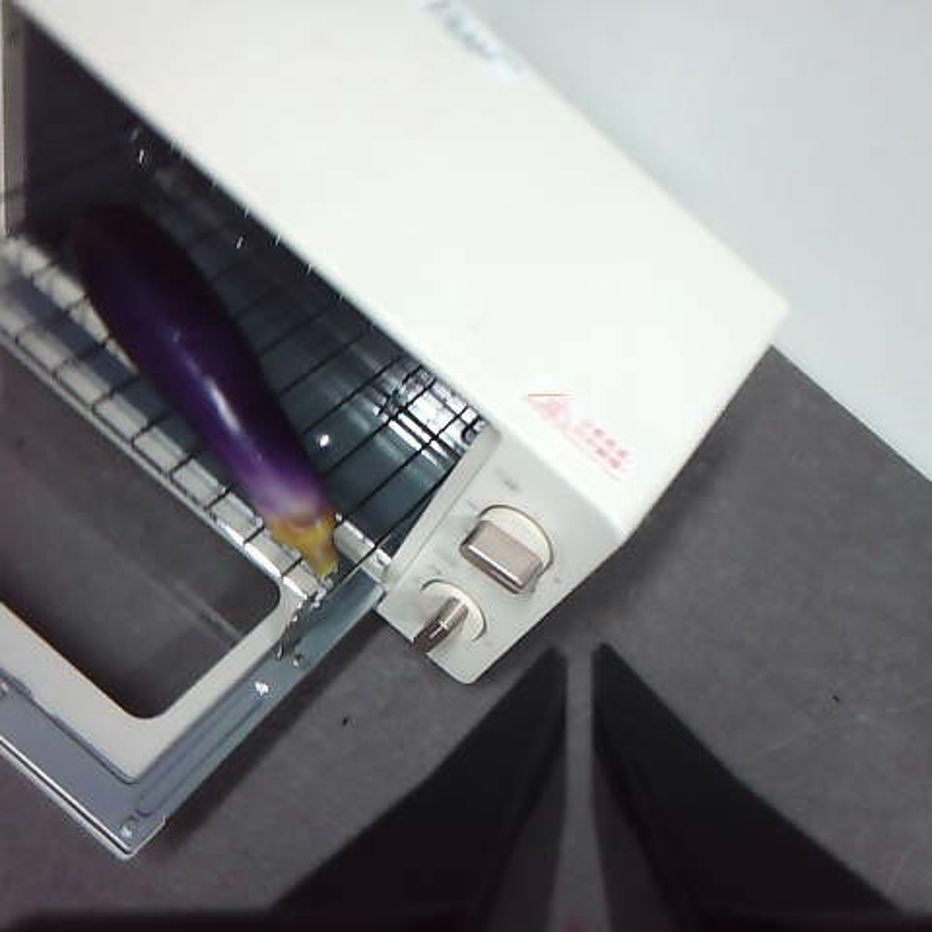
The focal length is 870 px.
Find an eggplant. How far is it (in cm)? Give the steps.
Position in the image: (156, 301)
Endpoints: (85, 213), (333, 531)
Size in the image = sqrt((333 - 85)^2 + (531 - 213)^2) = 403 px
Actual size: about 18.7 cm
Depth = focal length * actual size / size in the image = 870 * 18.7 / 403 = 40.4 cm
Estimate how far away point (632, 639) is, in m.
0.566
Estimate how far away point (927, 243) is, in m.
0.705
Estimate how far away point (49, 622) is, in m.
0.416
